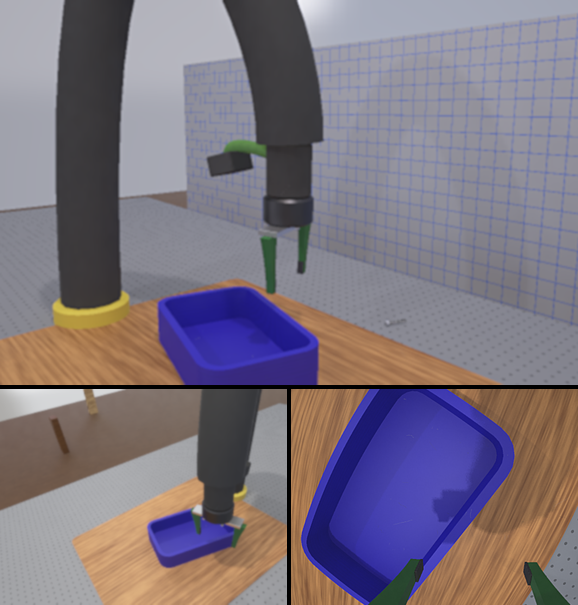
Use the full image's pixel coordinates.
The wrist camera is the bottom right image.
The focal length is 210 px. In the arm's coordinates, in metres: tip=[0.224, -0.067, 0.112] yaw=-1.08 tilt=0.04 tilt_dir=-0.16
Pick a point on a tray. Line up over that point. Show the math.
Tray: at (402, 483)
Where the gripper would land: (473, 530)
Error right in the image ≈ -0.063 m
Error up in the image ≈ 0.043 m
Image right, in the arm's axes = (cos(yaw), sin(yaw)) = (cos(-1.08), sin(-1.08)) = (0.471, -0.882)
Image up, in the arm's axes = (-sin(yaw), cos(yaw)) = (0.882, 0.471)
Move = error right × image right + error up × image up = -0.063 × (0.471, -0.882) + 0.043 × (0.882, 0.471) = (0.008, 0.076) m
Target = tip + move = (0.224, -0.067) + (0.008, 0.076) = (0.232, 0.009) m
Length of the move = √(0.008² + 0.076²) = 0.076 m
Lined up already (within 0.02 m)? 0.076 ≥ 0.02, so no
